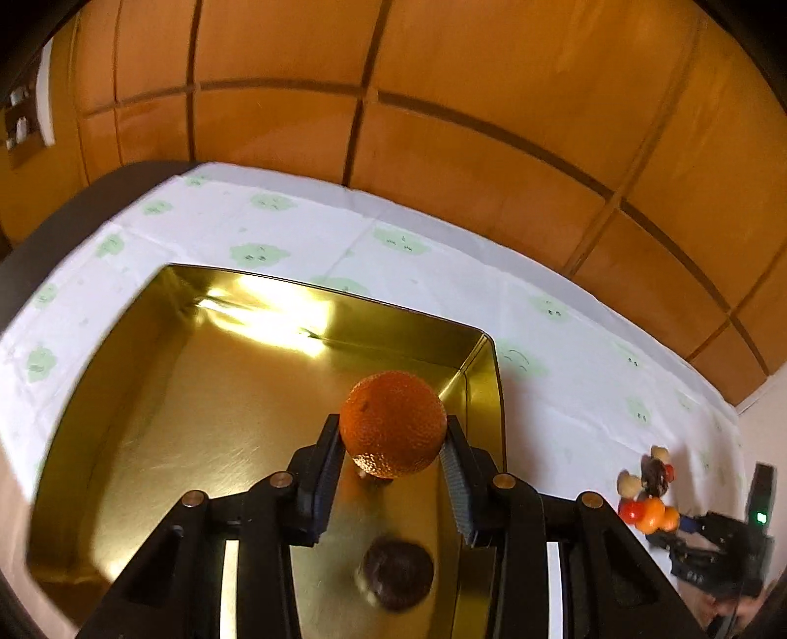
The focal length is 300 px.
Does the left side of the frame lie nearer to the gold tin tray at (x=222, y=371) than the right side does?
Answer:
yes
Measuring sideways from the gold tin tray at (x=222, y=371), which edge of the frame, left or right, could a ruler reach in the shortest distance?
Answer:
left
